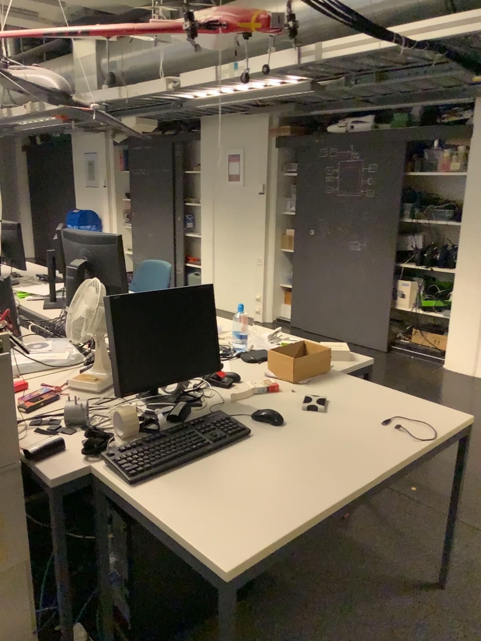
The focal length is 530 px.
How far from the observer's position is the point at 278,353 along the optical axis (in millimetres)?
2312

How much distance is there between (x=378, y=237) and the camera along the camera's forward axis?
4.93 meters

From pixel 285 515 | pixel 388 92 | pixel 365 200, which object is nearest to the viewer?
pixel 285 515

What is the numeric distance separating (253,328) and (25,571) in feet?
4.93

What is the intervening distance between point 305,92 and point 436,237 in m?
1.90

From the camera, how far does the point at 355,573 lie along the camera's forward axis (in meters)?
2.14

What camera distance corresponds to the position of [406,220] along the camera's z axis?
4.70 meters

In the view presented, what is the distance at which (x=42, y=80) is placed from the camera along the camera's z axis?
9.64 ft

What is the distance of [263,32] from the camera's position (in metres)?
1.92

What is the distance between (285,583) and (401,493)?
92 cm

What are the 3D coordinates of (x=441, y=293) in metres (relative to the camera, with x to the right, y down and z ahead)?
(1.75, -0.18, 4.62)

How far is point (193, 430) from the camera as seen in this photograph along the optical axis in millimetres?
1686

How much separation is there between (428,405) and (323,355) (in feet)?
1.67

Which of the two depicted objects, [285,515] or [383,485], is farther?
[383,485]

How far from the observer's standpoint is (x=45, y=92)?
119 inches

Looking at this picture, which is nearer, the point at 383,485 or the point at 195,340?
the point at 383,485

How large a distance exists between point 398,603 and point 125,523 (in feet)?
3.59

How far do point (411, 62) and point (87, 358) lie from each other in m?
2.17

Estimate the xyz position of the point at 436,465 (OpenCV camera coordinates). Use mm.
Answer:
(1123, 871, 3041)

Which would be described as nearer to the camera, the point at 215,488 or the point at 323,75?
the point at 215,488

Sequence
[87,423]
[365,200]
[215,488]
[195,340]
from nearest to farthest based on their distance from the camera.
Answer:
[215,488] < [87,423] < [195,340] < [365,200]

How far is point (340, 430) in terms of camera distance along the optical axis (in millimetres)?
1781

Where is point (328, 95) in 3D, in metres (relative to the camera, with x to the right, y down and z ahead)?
(0.58, -1.44, 3.50)
